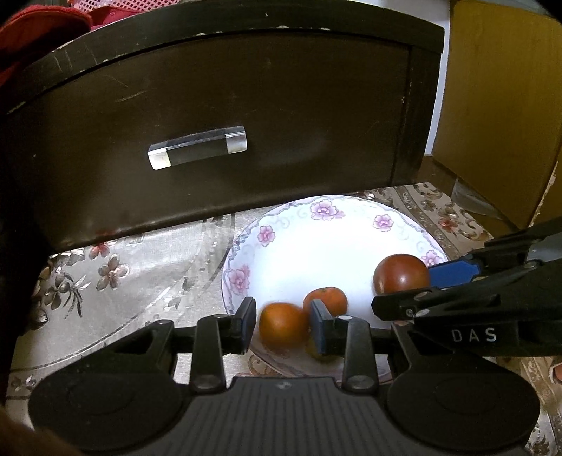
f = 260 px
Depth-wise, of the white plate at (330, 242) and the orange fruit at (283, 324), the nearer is the orange fruit.
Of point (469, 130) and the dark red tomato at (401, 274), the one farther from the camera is point (469, 130).
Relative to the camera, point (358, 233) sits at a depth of 24.2 centimetres.
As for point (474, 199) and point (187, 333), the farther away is point (474, 199).
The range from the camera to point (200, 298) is 21.2 centimetres.
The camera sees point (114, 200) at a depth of 23.0 centimetres.
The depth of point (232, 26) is 15.3 centimetres.
